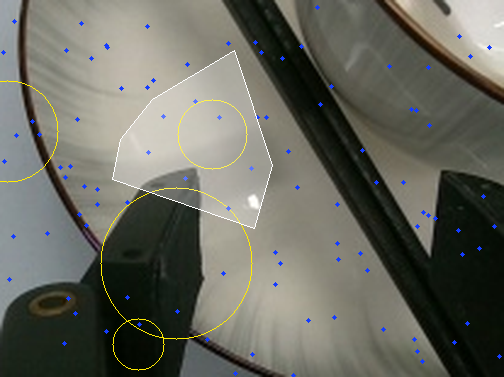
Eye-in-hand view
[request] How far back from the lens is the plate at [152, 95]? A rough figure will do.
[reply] 15 cm
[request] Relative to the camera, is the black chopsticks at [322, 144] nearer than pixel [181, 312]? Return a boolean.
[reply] False
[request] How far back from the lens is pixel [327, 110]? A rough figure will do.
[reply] 12 cm
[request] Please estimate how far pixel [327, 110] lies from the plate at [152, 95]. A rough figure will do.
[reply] 5 cm
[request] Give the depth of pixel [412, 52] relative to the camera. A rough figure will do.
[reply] 9 cm
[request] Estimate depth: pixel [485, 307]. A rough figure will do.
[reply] 8 cm
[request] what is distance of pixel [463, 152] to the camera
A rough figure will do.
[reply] 10 cm
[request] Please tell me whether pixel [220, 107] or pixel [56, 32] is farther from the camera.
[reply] Pixel [220, 107]
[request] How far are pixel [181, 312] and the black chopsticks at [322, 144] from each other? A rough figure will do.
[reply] 6 cm
